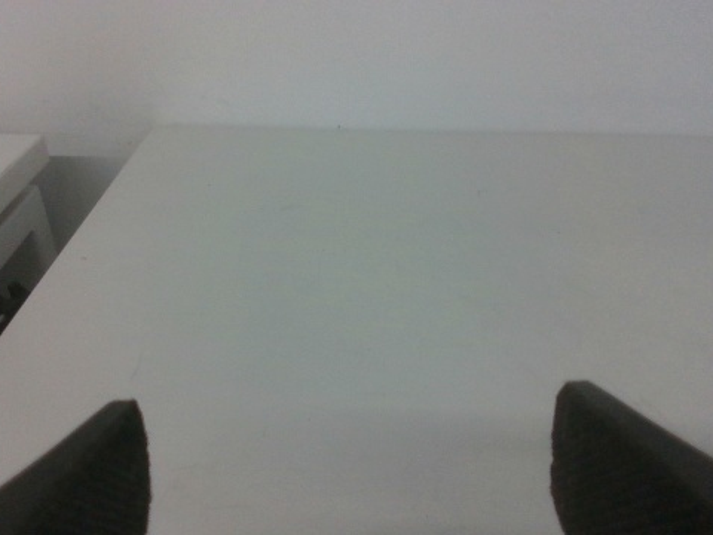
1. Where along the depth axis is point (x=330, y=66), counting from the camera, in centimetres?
59.0
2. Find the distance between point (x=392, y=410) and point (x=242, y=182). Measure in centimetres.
27.1
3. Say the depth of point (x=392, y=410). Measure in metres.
0.313
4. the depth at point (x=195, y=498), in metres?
0.270
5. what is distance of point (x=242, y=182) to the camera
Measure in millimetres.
523
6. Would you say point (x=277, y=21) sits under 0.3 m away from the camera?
no
